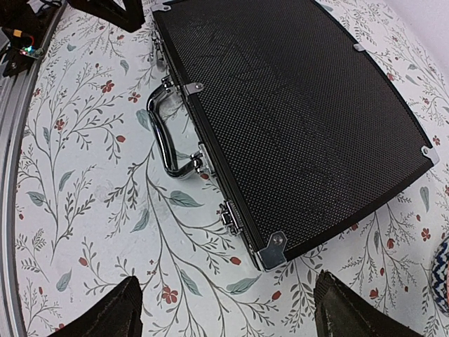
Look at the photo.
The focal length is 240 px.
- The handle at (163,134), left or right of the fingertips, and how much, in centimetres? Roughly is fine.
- Left 6 centimetres
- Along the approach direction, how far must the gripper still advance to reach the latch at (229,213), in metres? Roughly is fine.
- 0.08 metres
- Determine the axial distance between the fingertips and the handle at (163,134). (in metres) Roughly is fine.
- 0.16 metres
